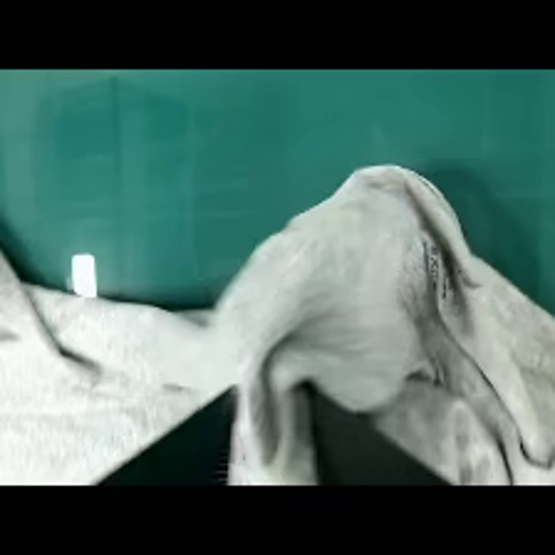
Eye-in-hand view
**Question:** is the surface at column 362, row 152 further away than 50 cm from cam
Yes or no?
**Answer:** no

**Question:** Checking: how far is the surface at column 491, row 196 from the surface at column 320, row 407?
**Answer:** They're about 14.3 cm apart.

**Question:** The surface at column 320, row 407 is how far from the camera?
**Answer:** I'd say 14.5 cm.

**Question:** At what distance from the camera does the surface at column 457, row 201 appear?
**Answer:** That's 24.1 cm.

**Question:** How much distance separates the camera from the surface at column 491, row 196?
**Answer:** The camera is 23.6 cm from the surface at column 491, row 196.

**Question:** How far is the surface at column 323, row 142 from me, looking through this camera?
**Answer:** 26.9 cm, roughly.

